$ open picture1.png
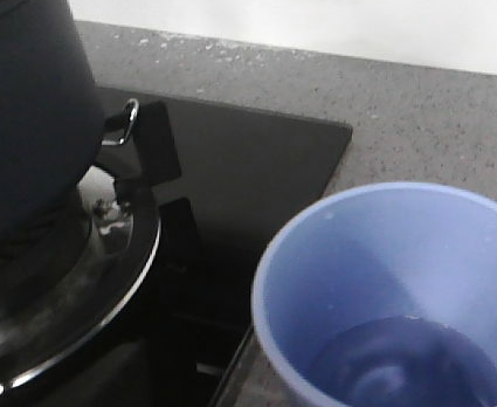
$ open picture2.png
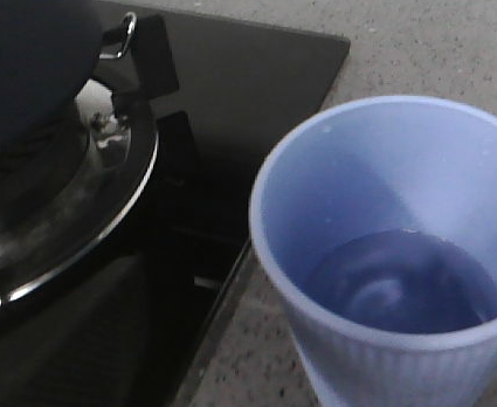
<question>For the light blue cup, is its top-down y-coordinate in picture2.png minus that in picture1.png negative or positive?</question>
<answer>Negative.</answer>
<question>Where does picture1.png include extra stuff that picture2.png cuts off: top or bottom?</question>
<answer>Top.</answer>
